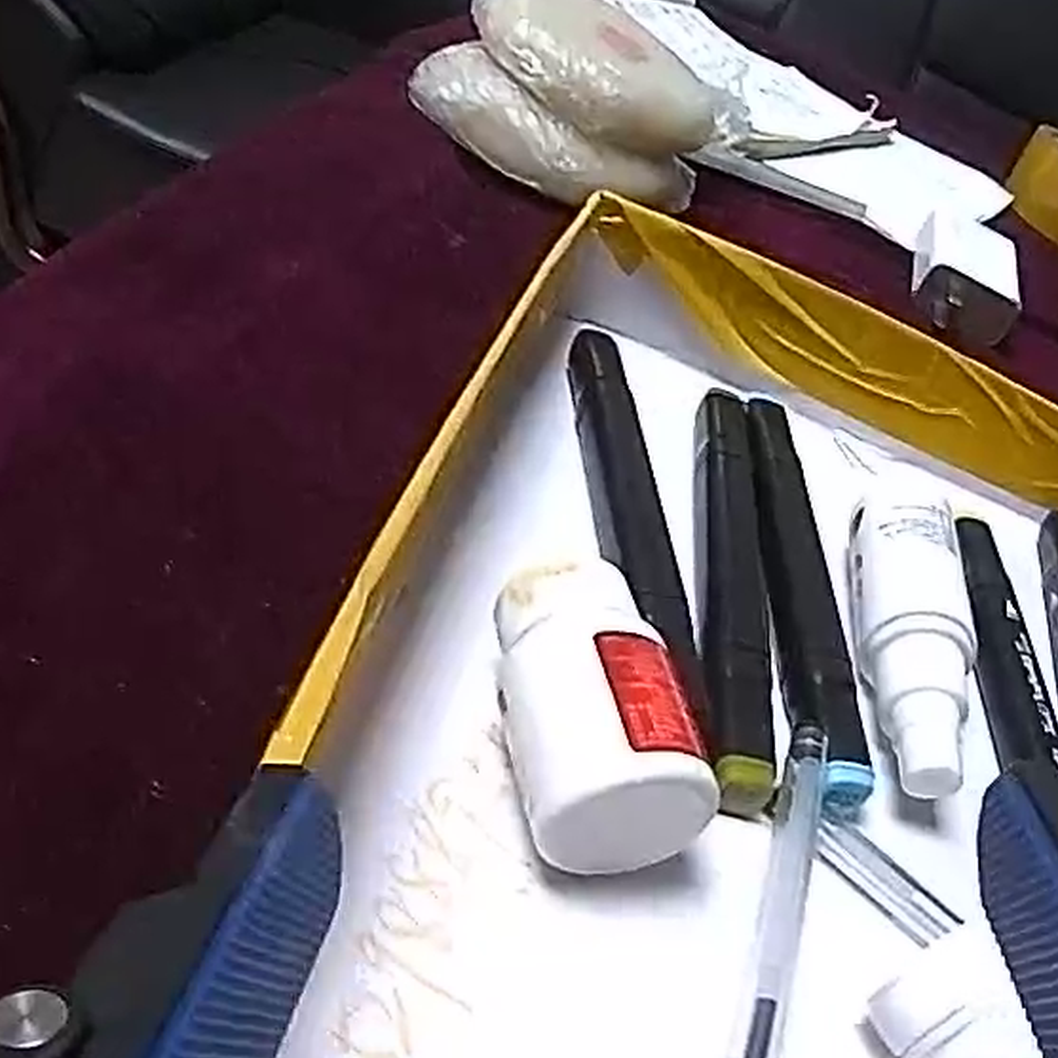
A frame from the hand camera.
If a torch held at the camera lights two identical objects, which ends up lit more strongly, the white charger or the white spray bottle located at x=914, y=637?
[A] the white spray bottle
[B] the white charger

[A] the white spray bottle

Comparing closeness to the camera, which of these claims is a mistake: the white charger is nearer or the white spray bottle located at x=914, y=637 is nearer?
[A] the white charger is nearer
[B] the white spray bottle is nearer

[A] the white charger is nearer

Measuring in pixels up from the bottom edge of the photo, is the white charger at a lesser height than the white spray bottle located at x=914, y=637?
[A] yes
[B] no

[B] no

